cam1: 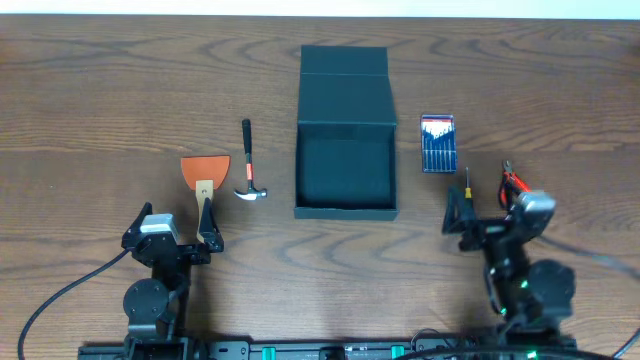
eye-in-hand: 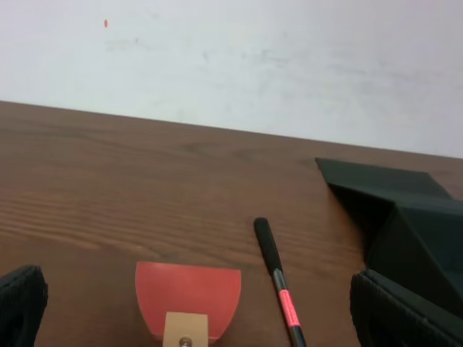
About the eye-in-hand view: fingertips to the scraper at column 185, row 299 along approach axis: 0.121 m.
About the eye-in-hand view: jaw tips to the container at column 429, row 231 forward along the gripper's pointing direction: 0.182 m.
